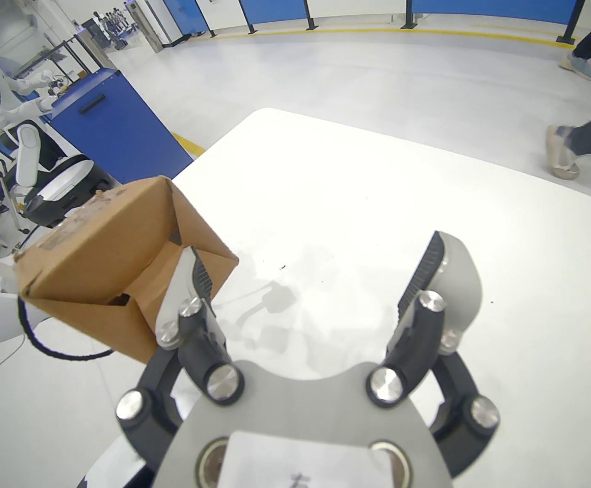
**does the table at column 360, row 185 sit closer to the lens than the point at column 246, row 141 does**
yes

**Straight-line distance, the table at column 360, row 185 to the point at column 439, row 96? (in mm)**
1747 millimetres

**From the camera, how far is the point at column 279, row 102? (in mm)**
2209 millimetres

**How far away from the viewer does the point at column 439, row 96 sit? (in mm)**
1620 millimetres

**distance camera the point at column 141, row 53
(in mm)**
5013 millimetres

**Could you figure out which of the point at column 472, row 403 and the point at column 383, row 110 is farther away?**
the point at column 383, row 110

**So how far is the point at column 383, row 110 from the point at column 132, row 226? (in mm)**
1995 millimetres

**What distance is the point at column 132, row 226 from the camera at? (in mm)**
108 millimetres

